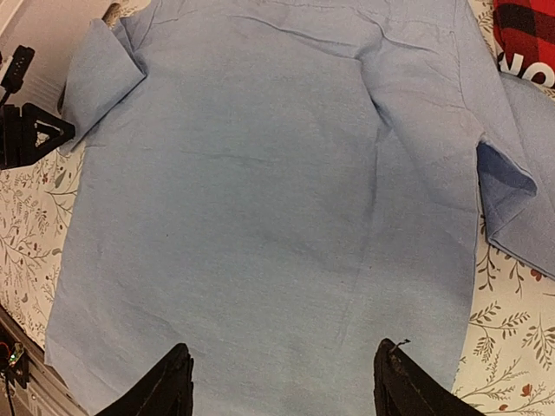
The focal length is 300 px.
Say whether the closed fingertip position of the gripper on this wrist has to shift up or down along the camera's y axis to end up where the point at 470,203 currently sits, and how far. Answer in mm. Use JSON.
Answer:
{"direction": "up", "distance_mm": 54}

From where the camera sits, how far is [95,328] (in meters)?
0.272

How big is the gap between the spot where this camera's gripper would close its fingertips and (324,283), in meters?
0.129

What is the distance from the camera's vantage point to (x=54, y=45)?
30.8cm

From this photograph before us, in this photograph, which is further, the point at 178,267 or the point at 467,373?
the point at 178,267

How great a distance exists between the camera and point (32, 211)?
35.1 cm

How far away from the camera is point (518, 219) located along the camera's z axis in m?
0.184

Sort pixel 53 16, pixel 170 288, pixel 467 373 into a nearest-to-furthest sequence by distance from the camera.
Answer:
pixel 467 373
pixel 170 288
pixel 53 16

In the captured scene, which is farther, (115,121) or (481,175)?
(115,121)

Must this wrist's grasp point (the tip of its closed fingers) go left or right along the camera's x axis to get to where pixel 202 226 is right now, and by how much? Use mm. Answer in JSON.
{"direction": "left", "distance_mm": 69}

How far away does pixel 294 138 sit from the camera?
24.0 centimetres

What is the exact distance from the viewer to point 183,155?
0.900 ft

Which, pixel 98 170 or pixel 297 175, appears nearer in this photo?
pixel 297 175

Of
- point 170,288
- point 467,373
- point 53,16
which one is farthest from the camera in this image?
point 53,16

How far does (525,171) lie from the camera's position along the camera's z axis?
0.159 m

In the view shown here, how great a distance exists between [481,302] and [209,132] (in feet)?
0.916

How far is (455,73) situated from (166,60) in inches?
11.94

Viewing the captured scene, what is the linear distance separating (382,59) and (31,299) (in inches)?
21.47

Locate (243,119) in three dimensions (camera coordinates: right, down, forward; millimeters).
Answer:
(-32, -79, 258)

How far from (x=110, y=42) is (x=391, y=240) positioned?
0.375 meters

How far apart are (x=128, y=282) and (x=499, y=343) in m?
0.340

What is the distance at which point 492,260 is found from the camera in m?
0.186

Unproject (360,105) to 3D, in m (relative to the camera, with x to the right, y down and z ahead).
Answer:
(0.065, -0.081, 0.222)

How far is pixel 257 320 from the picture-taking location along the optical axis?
0.226 metres

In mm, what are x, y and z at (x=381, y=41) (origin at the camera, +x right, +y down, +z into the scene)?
(95, -153, 233)

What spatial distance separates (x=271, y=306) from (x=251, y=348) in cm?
4.2

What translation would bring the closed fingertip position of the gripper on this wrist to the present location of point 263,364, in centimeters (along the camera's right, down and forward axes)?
(-1.4, 7.7, 12.5)
